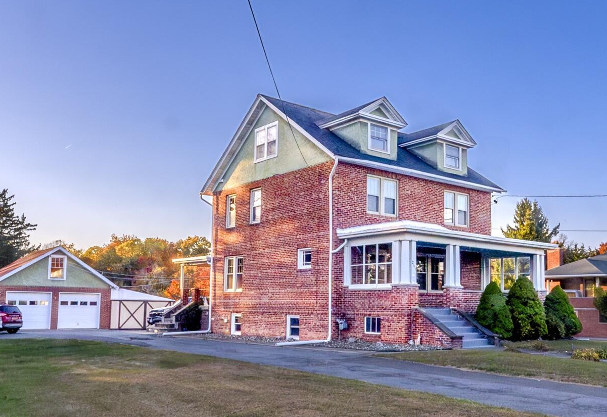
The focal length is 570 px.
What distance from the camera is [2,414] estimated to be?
753 centimetres

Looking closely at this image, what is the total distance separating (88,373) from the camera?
37.9 feet

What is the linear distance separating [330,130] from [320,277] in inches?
260

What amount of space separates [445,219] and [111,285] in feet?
86.3

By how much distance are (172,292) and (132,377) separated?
50.9 meters

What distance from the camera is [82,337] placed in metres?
24.2

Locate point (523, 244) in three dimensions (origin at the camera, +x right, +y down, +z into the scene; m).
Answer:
(8.78, 1.44, 22.06)

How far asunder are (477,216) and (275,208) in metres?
9.11

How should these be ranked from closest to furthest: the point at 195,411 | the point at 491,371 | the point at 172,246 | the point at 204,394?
the point at 195,411 < the point at 204,394 < the point at 491,371 < the point at 172,246

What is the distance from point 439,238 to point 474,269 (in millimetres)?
5228

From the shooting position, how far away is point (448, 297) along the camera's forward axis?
19.6 meters

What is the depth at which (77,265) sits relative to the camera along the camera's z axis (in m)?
40.1

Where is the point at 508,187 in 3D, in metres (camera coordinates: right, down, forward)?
(10.04, -1.05, 27.27)

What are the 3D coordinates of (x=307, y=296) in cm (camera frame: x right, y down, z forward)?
(19, 338, 2198)

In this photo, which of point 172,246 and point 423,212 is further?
point 172,246

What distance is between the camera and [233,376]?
417 inches

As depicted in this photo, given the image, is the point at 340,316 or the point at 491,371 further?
the point at 340,316

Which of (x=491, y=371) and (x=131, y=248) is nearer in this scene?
(x=491, y=371)

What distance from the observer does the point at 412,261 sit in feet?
61.2

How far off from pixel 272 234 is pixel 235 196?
3.94 meters

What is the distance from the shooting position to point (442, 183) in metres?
24.3

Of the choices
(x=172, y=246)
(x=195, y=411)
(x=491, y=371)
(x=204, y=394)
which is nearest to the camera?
(x=195, y=411)

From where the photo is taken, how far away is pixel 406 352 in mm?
16040
